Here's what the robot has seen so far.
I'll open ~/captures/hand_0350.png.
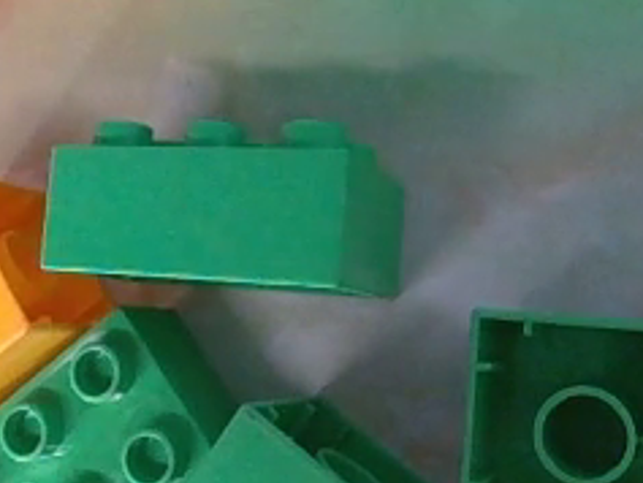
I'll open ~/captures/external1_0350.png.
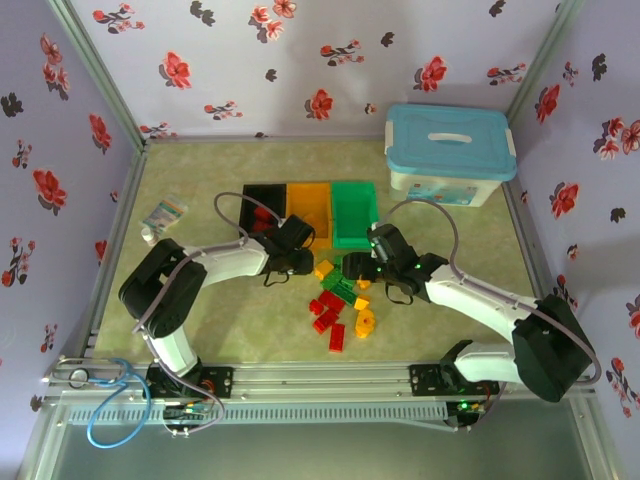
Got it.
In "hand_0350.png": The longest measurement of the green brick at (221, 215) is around 5.5 cm.
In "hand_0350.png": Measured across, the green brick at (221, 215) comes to 2.5 cm.
